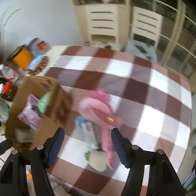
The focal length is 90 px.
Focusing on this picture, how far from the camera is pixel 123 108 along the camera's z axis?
0.330 m

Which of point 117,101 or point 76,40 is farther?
point 76,40

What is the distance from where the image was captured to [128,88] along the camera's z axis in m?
0.359

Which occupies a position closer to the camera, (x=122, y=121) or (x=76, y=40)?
(x=122, y=121)

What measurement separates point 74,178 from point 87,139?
0.179 metres

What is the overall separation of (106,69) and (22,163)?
1.373ft

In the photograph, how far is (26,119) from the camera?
0.748 ft

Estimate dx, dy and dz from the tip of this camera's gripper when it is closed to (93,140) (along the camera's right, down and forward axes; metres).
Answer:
(0.002, 0.083, 0.137)

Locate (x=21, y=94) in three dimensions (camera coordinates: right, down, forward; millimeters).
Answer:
(-257, -18, 235)

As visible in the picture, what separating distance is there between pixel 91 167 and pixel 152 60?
0.999 metres

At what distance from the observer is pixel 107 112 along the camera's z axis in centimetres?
24.0

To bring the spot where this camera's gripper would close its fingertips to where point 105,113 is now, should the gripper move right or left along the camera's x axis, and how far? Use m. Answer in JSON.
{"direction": "right", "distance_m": 0.033}

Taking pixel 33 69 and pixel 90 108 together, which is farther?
pixel 33 69

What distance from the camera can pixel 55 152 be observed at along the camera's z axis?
0.072m

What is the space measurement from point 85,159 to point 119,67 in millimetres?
404

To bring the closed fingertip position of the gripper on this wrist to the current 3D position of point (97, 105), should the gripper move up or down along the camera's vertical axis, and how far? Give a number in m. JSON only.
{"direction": "up", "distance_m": 0.026}

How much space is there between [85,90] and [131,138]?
0.258 metres

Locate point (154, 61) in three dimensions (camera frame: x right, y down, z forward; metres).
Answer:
(0.586, -0.381, 0.773)

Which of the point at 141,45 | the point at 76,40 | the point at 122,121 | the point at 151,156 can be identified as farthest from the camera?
the point at 76,40

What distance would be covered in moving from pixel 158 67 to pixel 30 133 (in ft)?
2.106

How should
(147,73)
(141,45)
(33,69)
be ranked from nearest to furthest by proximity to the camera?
(147,73) < (33,69) < (141,45)

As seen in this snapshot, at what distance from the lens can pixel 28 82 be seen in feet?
0.836

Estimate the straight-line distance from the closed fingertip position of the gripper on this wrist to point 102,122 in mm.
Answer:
114

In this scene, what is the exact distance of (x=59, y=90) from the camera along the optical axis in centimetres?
25.0

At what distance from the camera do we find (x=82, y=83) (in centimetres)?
38.8

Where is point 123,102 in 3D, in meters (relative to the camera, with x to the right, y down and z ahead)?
(0.095, 0.015, 0.339)

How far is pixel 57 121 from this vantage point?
0.267 m
